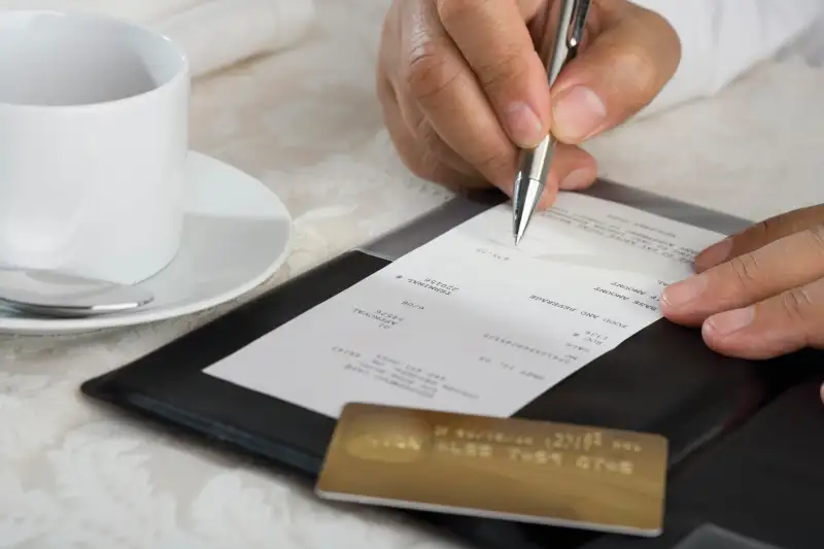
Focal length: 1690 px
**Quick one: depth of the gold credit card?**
0.417m

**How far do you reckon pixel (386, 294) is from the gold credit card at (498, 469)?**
0.095m

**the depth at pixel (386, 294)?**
0.497m

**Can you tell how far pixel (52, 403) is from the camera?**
0.456m

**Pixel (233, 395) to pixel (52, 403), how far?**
0.051m

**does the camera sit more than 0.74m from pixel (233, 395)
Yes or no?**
no

